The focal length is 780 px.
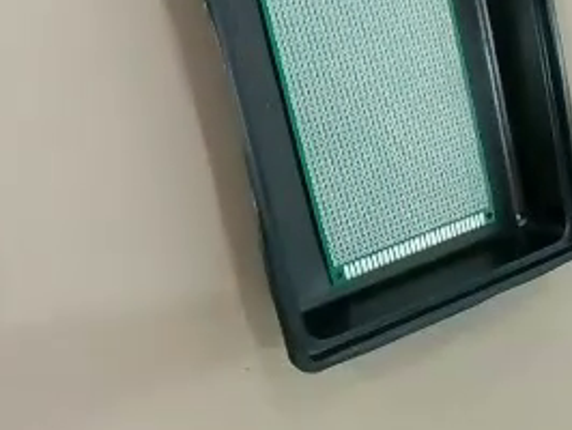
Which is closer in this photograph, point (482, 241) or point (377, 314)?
point (377, 314)

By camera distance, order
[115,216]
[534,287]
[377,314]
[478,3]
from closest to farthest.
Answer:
[115,216], [377,314], [478,3], [534,287]

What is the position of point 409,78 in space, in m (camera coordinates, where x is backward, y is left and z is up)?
(-0.294, -0.047, 0.053)

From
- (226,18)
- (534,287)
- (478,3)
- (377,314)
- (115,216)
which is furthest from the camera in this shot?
(534,287)

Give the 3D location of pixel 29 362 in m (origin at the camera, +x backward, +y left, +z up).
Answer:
(-0.248, 0.087, -0.047)

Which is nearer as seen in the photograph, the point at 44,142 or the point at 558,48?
the point at 44,142

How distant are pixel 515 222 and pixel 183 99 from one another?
148 millimetres

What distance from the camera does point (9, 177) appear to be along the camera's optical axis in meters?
0.240

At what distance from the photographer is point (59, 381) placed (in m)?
0.253

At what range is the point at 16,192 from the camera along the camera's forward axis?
24.2 cm

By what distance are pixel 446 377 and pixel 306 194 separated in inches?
4.04

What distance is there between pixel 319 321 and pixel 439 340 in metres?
0.066

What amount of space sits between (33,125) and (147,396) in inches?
3.96

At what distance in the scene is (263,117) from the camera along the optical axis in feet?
0.897

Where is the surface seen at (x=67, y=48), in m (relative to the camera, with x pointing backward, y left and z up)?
(-0.244, 0.072, 0.055)

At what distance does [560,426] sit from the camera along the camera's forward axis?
0.348 meters

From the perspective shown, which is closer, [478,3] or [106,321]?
[106,321]

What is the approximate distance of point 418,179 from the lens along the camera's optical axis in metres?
0.300

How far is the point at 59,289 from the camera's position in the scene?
0.250 metres

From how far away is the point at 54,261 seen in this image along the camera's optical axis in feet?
0.816

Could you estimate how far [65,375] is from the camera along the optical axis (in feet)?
0.832

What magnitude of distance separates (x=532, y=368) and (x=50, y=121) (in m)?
0.232

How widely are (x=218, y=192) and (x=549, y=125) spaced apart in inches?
5.16
